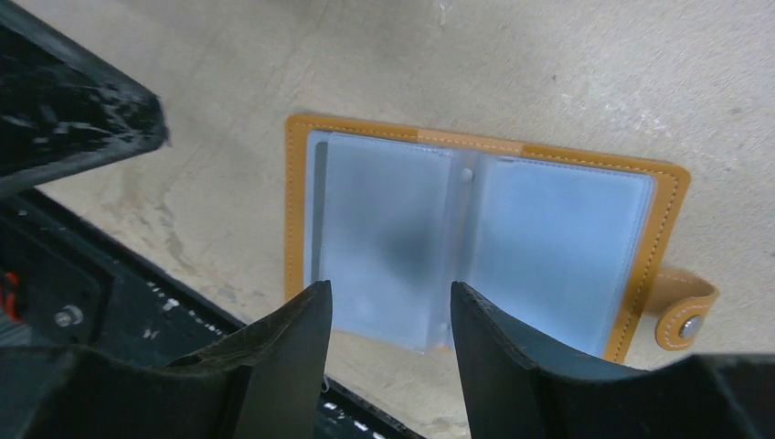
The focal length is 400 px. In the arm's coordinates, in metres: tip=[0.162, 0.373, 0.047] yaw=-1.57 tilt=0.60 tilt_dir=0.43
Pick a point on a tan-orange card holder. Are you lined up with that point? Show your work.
Tan-orange card holder: pixel (426, 208)
Spot straight below the gripper: (409, 265)
Offset right in the picture: about 0.006 m
Offset up in the picture: about 0.027 m
Picture right, in the arm's axes = (cos(yaw), sin(yaw)) = (cos(-1.57), sin(-1.57)) = (0.001, -1.000)
Picture up, in the arm's axes = (-sin(yaw), cos(yaw)) = (1.000, 0.001)
Move = offset right * picture right + offset up * picture up = 0.006 * (0.001, -1.000) + 0.027 * (1.000, 0.001) = (0.027, -0.006) m
New position = tip + move = (0.162, 0.373) + (0.027, -0.006) = (0.189, 0.367) m
Length of the move = sqrt(0.027^2 + (-0.006)^2) = 0.028 m
Lined up (within 0.02 m)? 0.028 >= 0.02, so no
